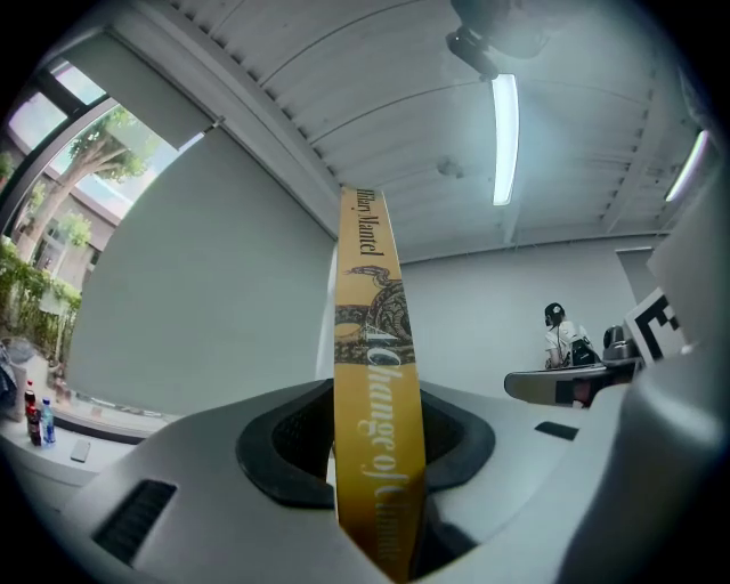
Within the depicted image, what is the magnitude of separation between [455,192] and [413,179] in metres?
0.532

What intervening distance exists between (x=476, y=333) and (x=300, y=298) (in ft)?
7.059

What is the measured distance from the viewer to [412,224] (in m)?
2.293

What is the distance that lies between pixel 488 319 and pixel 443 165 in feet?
6.251

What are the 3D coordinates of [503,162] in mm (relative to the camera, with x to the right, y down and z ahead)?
(1129, -1065, 975)

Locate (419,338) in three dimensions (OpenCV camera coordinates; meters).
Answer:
(0.752, 0.638, 2.302)

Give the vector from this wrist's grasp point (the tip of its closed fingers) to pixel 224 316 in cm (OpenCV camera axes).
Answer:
(-90.8, 10.0, 80.5)

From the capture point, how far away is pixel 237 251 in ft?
3.424

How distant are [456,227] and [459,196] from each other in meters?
0.538

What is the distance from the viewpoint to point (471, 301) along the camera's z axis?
7.121 ft

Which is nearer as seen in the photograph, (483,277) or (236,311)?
(236,311)

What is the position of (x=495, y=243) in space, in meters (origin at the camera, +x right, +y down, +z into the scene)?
(1.929, -0.729, 2.147)

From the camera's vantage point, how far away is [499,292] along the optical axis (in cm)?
203.3

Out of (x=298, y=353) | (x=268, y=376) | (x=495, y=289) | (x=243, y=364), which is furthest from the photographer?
(x=495, y=289)

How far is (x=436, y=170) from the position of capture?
1.517 m

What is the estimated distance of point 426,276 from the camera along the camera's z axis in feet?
8.607

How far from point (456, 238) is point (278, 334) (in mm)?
2682

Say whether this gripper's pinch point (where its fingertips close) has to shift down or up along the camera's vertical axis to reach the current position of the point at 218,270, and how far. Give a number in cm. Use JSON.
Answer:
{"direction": "up", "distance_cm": 19.4}

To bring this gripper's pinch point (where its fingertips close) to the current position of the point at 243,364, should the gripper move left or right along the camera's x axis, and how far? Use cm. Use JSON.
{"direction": "left", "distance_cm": 82.8}

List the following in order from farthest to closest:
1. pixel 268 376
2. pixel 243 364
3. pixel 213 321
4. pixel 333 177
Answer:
pixel 333 177 → pixel 268 376 → pixel 243 364 → pixel 213 321

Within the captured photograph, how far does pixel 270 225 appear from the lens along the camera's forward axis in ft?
4.321

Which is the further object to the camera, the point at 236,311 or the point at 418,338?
the point at 418,338

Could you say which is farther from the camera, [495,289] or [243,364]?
[495,289]

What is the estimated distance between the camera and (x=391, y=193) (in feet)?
6.141

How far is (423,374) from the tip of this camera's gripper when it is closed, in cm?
235.5

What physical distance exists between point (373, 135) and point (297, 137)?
0.713m

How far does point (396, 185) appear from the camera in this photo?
1.761 meters
